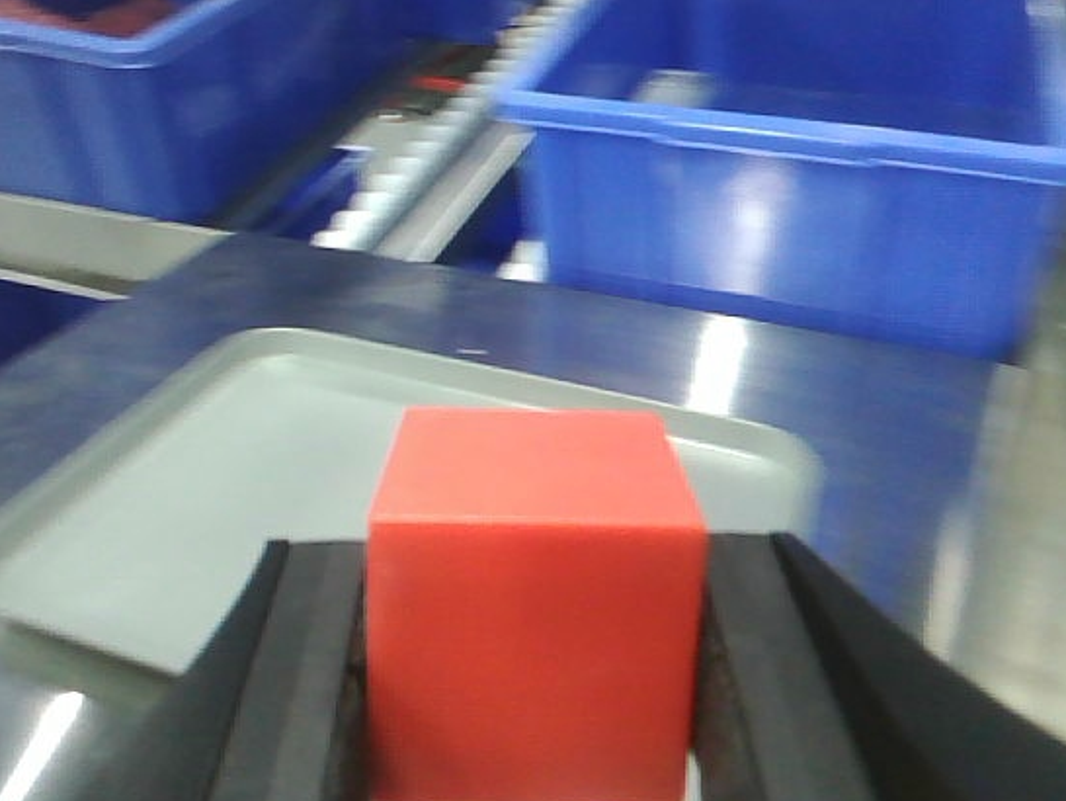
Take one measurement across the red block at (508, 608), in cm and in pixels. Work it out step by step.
Actual span ≈ 3.4 cm
Edges: (368, 606), (702, 613)
Apparent span = √((702 - 368)² + (613 - 606)²) = 334 px
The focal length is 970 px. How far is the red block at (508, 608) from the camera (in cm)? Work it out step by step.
Distance = focal length · actual span / apparent span = 970 · 3.4 / 334 = 9.9 cm
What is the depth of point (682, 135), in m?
0.580
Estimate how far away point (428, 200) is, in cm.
81.4
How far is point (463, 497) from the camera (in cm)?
10.1
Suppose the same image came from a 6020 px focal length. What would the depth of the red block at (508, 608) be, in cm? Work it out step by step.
Distance = focal length · actual span / apparent span = 6020 · 3.4 / 334 = 61.3 cm
